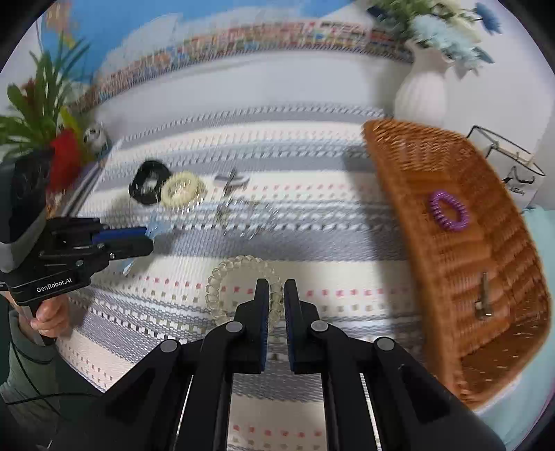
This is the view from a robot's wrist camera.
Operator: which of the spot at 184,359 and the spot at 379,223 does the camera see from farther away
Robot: the spot at 379,223
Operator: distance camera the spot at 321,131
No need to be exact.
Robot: 31 cm
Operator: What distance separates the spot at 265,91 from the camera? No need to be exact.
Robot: 34 cm
